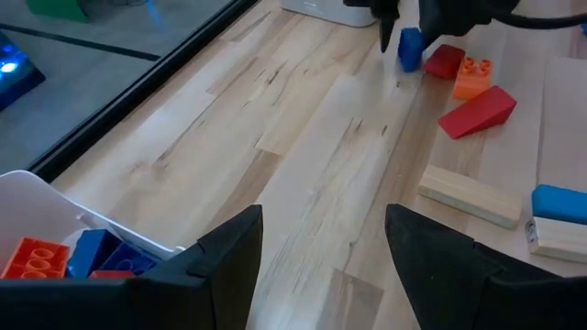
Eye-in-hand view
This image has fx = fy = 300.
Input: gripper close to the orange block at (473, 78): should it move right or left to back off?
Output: left
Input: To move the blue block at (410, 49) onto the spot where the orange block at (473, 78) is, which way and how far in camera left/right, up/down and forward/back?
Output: right: 0.054 meters, then down: 0.045 meters, then back: 0.035 meters
